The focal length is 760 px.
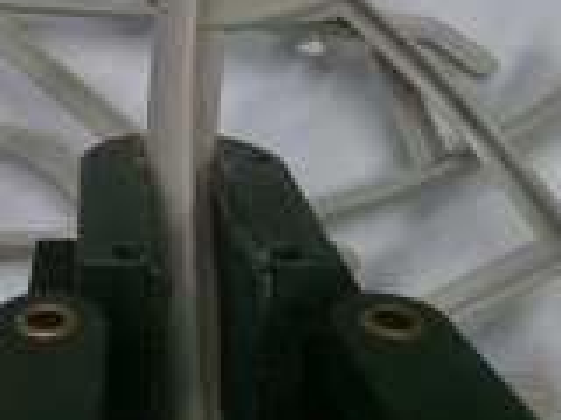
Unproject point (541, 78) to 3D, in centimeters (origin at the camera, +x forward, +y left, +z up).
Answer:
(28.2, -8.5, 4.5)

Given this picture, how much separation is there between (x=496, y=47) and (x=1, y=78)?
6.92 inches

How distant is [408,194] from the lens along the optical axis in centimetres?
25.5

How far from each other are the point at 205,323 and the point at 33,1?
0.716 feet

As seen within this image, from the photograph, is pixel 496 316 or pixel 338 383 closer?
pixel 338 383

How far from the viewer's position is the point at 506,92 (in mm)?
279

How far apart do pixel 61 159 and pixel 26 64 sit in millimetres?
36

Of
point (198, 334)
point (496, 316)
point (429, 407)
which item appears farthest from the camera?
point (496, 316)

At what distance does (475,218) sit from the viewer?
258 mm

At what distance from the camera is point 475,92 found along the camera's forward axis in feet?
0.91

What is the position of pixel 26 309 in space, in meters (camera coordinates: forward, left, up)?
(0.070, 0.024, -0.010)

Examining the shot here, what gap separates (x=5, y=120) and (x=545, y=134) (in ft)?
0.60

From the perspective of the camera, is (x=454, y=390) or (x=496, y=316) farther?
(x=496, y=316)

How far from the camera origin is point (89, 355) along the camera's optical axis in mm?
64

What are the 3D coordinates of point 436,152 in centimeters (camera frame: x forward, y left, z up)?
(25.6, -4.7, 1.9)

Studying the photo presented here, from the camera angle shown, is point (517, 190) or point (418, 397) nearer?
point (418, 397)

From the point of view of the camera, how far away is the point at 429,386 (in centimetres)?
6.7

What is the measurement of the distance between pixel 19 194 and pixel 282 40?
10.9cm

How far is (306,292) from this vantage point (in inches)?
3.04

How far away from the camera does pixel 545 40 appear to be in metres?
0.29

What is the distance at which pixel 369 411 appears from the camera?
6.5cm

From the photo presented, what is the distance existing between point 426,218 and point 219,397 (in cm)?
17.8

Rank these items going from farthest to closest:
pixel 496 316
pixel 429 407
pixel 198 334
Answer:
pixel 496 316, pixel 198 334, pixel 429 407
